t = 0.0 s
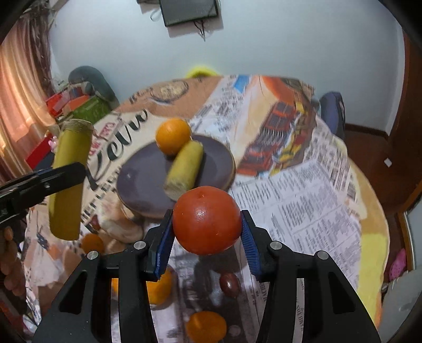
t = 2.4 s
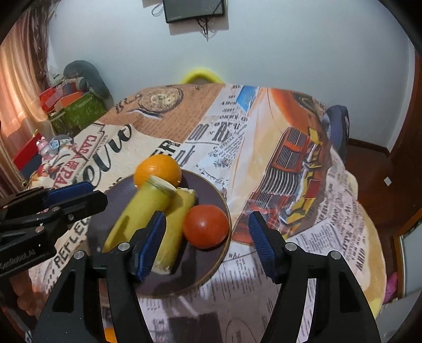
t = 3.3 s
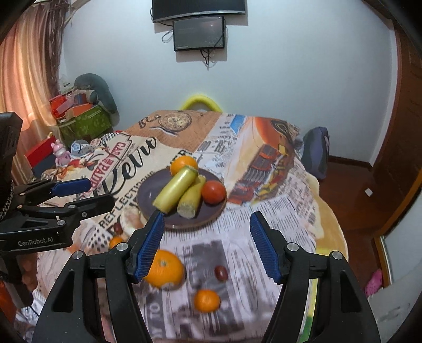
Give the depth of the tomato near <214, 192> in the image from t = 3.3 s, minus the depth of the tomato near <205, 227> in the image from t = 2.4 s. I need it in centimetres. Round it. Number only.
16
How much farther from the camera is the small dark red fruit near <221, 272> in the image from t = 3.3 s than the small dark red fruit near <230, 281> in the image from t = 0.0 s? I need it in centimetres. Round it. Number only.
8
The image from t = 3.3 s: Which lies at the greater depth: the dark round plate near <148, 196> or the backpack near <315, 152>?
backpack
